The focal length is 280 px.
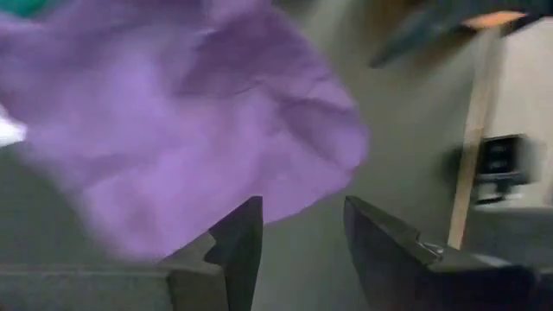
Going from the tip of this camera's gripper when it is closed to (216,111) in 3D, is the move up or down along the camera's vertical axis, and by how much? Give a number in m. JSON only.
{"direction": "up", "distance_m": 0.047}

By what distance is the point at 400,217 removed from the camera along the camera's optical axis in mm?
286

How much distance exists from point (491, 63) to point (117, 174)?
431 mm

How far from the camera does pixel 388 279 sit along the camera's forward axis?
0.234 feet

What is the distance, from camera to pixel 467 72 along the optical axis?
1.108 feet

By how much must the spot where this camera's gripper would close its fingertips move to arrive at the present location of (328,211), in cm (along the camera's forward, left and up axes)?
(15.4, -3.7, -3.1)

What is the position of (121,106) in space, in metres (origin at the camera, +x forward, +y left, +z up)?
(0.159, 0.090, 0.029)

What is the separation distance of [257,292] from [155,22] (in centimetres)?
21.2

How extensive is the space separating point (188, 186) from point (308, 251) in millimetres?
132

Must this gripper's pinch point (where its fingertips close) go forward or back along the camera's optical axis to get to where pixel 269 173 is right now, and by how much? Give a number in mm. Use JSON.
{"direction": "forward", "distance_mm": 74}

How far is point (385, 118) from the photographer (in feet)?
0.97

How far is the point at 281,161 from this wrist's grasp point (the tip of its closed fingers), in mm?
77

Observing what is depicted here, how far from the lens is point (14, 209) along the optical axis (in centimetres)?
19.4

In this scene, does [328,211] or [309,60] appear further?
[328,211]

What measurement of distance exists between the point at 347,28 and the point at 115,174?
259 millimetres

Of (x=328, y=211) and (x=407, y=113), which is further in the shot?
(x=407, y=113)

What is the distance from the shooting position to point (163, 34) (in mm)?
152

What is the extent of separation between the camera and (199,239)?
0.230 feet

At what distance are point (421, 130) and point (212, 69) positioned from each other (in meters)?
0.24

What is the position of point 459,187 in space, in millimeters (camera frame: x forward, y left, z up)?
(312, -202, -32)

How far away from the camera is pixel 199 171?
0.17m

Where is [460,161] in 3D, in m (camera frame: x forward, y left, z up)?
(0.317, -0.207, -0.004)

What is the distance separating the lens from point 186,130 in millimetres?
167

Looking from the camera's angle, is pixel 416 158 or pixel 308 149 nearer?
pixel 308 149

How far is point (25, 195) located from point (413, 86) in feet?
1.20

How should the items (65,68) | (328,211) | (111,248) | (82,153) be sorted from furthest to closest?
(328,211)
(111,248)
(82,153)
(65,68)

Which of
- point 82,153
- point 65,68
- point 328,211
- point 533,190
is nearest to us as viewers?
point 65,68
